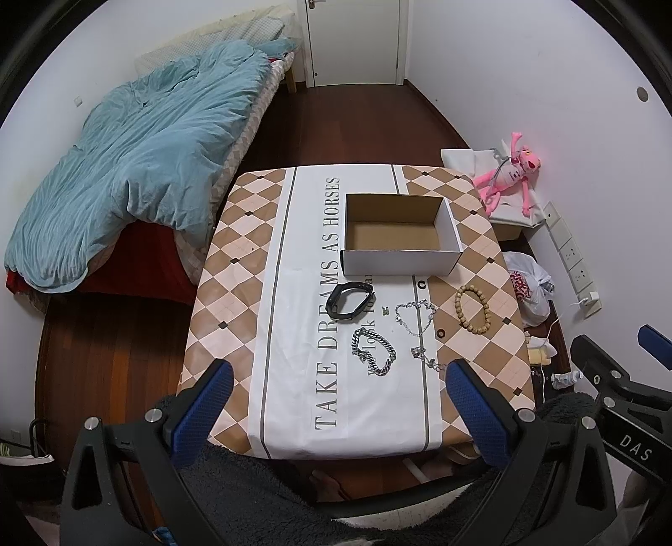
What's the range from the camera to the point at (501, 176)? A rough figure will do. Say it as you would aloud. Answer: Eight hundred eleven millimetres.
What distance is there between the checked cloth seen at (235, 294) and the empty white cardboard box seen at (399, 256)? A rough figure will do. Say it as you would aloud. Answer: Two hundred seventy-two millimetres.
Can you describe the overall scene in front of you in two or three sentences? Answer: I'm looking down at a table in a bedroom, with an open box and several bracelets and small trinkets laid out on its covering. A bed with rumpled bedding is on the left, and a pink plush toy sits against the wall on the right. At the far end of the room is a closed door above a dark wooden floor.
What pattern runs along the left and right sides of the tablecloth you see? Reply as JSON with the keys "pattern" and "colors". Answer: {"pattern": "diamond checks", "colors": ["brown", "tan", "pale beige"]}
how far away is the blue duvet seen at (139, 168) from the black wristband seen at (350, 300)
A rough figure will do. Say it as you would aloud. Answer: Five hundred fourteen millimetres.
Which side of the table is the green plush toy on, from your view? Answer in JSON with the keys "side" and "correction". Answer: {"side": "right", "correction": "The plush toy is pink, not green."}
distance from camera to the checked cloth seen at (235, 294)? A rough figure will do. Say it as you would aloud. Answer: Four hundred twelve millimetres.
